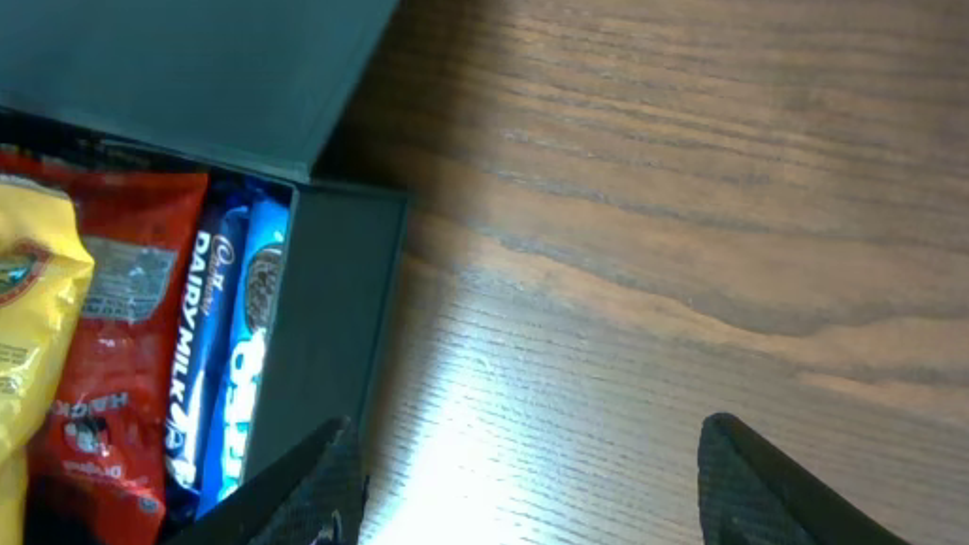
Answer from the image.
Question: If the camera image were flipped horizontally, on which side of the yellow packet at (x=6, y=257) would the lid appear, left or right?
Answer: left

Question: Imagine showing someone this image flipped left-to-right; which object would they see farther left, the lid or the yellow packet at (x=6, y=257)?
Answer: the lid

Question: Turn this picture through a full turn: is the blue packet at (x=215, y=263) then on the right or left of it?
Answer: left

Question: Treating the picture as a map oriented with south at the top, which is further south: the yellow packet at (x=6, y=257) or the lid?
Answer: the lid

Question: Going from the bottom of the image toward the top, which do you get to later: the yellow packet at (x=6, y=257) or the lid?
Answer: the lid

